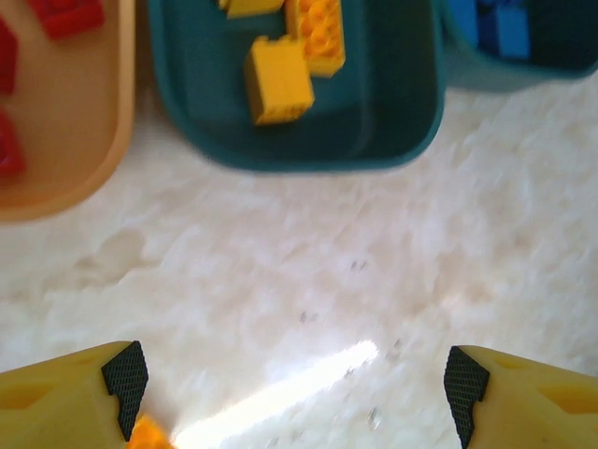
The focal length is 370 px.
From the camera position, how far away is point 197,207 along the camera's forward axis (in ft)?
0.767

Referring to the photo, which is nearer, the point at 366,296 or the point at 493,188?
the point at 366,296

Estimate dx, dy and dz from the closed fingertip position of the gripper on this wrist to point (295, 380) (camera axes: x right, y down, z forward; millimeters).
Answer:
(1, 71, 159)

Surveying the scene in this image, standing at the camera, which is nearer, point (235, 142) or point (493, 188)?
point (235, 142)

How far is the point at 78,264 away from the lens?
0.210 metres

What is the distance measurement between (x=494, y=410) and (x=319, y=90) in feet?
0.761

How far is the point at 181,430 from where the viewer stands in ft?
0.745

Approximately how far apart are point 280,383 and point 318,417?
0.039m

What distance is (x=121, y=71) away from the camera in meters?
0.160

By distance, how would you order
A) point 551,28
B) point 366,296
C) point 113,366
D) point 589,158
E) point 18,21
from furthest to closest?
1. point 589,158
2. point 551,28
3. point 366,296
4. point 18,21
5. point 113,366

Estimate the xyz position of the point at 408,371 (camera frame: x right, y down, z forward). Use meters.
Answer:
(0.090, 0.112, 0.284)

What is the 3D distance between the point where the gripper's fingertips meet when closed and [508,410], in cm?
4.7

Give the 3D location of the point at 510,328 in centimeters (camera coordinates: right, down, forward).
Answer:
(19.2, 8.9, 32.2)

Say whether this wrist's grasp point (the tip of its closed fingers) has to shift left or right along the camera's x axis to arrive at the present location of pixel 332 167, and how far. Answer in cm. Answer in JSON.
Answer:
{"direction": "right", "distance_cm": 2.0}

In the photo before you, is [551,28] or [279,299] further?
[551,28]

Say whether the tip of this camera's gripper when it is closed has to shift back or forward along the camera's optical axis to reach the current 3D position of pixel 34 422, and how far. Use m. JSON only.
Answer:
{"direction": "back", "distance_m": 0.037}

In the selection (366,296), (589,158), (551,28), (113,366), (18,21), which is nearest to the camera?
(113,366)

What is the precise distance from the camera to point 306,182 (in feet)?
0.851

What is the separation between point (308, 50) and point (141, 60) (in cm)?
10.5

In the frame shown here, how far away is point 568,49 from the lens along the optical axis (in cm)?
29.2

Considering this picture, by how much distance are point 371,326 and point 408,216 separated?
90 millimetres

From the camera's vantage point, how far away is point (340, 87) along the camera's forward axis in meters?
0.267

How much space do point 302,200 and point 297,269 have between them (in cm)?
4.8

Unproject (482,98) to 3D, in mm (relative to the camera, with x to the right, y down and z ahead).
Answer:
(165, -112, 317)

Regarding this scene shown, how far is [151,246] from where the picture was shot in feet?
0.735

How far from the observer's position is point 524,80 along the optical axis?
0.267 meters

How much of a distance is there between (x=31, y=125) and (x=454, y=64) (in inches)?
10.45
